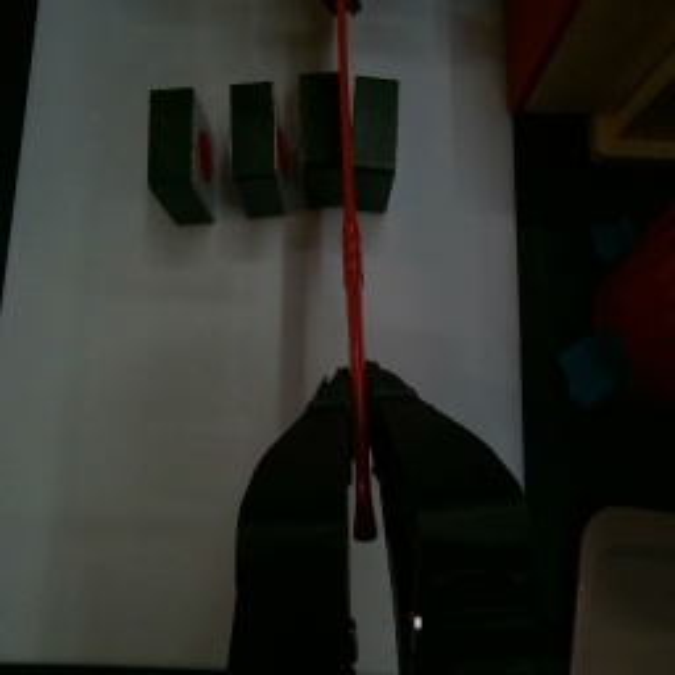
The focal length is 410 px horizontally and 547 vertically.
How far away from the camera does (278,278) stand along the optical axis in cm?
19.1

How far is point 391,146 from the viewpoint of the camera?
16.5 cm

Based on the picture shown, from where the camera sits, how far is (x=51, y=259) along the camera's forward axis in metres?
0.19

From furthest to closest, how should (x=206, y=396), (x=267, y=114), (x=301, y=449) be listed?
1. (x=206, y=396)
2. (x=267, y=114)
3. (x=301, y=449)

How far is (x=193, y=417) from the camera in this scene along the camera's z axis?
0.18 meters

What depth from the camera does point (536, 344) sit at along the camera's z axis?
0.631 ft

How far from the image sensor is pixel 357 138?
0.17 metres

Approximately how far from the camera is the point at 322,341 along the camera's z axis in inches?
7.44

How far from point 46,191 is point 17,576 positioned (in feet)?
0.42

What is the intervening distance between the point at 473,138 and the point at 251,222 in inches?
4.39

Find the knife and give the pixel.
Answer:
(346,185)

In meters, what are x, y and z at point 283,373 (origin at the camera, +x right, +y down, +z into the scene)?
(-0.026, 0.012, 0.187)

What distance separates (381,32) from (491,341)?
12.6 centimetres

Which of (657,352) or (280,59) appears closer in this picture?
(657,352)

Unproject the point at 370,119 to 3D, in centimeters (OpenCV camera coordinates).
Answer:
(1.2, -6.6, 16.6)

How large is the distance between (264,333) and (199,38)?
0.12 m

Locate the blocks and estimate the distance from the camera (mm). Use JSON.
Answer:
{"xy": [259, 146], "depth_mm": 161}

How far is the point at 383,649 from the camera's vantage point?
17.9 centimetres

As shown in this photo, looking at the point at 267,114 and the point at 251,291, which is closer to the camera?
the point at 267,114
